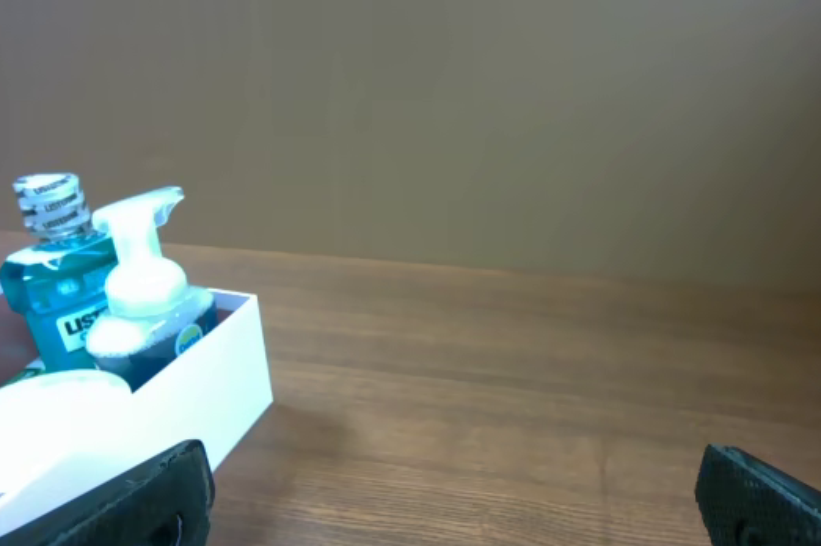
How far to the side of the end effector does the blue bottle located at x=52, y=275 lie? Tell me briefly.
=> From here, 24.1 cm left.
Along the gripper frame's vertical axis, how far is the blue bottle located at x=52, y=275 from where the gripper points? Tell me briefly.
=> Shift 4.7 cm down.
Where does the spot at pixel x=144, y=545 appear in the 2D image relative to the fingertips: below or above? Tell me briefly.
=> In the 2D image, the spot at pixel x=144, y=545 is below the fingertips.
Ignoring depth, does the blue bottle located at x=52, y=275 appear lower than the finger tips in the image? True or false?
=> False.
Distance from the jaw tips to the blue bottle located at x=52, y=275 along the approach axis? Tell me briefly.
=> That'd be 19.2 cm.
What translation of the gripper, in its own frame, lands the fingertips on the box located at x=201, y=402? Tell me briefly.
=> Move 16.1 cm left, 12.2 cm down and 17.4 cm forward.
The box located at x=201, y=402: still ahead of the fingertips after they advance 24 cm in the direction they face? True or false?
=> False
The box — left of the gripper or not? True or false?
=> True
